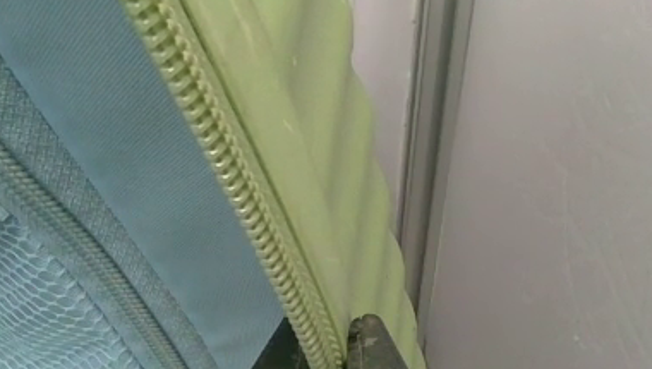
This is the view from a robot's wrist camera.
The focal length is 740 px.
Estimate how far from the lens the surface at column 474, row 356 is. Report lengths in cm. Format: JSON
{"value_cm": 52.5}
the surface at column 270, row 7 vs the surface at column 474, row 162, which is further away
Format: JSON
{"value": "surface at column 474, row 162"}
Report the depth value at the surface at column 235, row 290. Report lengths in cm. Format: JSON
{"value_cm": 15.7}
